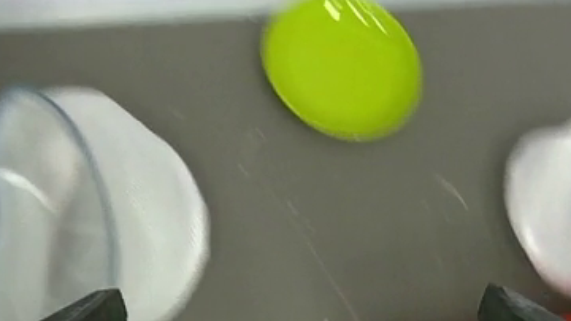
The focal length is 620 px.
Looking at the green plate, how wide is it? 0.152 m
